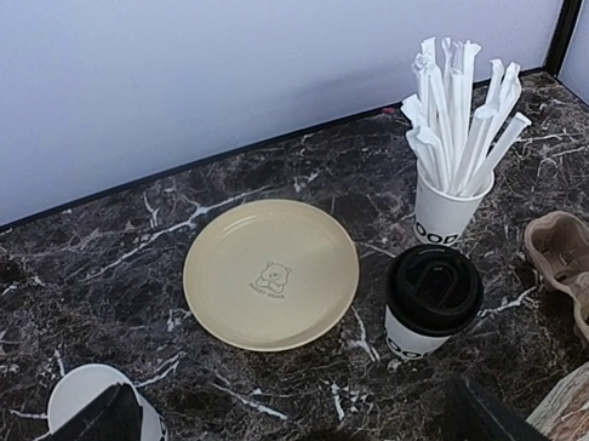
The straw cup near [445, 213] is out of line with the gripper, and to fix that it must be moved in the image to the left.
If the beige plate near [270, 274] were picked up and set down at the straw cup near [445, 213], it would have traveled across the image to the right.
